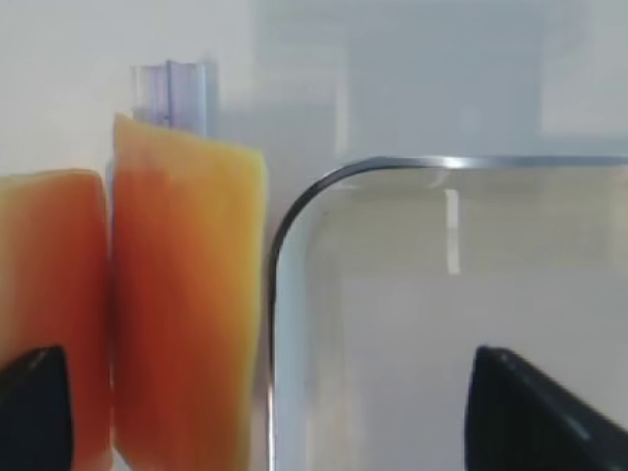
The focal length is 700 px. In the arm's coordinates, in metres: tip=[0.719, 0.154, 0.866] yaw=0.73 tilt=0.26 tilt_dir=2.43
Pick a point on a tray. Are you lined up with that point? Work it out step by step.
Tray: pixel (296, 208)
Where the gripper would land: (268, 374)
Offset right in the picture ≈ 0.007 m
Offset up in the picture ≈ 0.021 m
Picture right, in the arm's axes = (cos(yaw), sin(yaw)) = (cos(0.73), sin(0.73)) = (0.745, 0.667)
Picture up, in the arm's axes = (-sin(yaw), cos(yaw)) = (-0.667, 0.745)
Move = offset right × picture right + offset up × picture up = 0.007 × (0.745, 0.667) + 0.021 × (-0.667, 0.745) = (-0.009, 0.020) m
Goal = tip + move = (0.719, 0.154) + (-0.009, 0.020) = (0.710, 0.174) m
Length of the move = √((-0.009)² + 0.020²) = 0.022 m
Lined up (within 0.02 m)? 0.022 ≥ 0.02, so no
